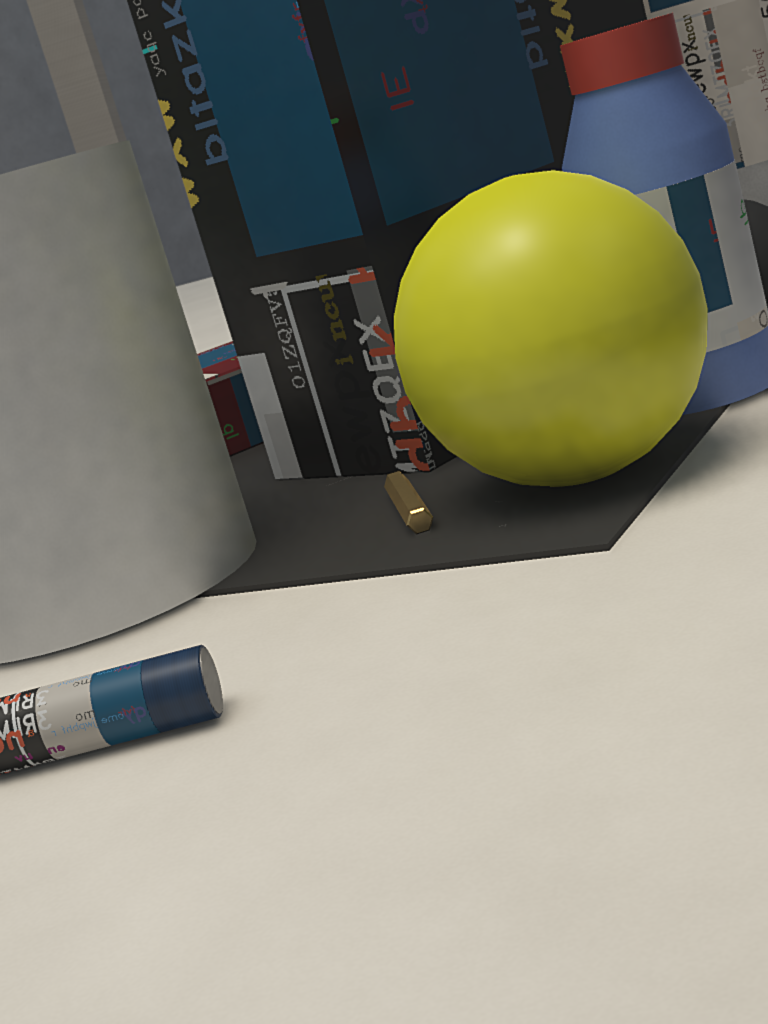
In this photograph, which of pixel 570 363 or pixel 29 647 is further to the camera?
pixel 29 647

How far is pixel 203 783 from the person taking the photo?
26.7cm

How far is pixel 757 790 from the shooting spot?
0.691 feet

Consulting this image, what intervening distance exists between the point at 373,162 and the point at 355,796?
217mm

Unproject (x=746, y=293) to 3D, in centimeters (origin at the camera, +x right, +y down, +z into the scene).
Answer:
(9.5, -5.7, 40.4)

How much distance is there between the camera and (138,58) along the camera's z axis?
4.251 meters

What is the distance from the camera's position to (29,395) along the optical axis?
0.348m

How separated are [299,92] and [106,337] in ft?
0.308

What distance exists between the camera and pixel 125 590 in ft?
1.190

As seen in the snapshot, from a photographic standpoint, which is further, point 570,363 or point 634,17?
point 634,17

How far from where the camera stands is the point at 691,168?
15.41 inches

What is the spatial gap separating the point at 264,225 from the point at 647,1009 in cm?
29.9

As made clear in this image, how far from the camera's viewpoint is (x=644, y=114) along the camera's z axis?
391 mm

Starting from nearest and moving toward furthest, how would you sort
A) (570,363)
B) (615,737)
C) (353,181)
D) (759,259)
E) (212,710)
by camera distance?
(615,737) < (212,710) < (570,363) < (353,181) < (759,259)

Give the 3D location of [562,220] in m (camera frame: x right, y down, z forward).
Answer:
(0.039, -0.064, 0.337)

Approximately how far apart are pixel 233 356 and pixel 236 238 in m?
0.115

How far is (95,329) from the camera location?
354mm

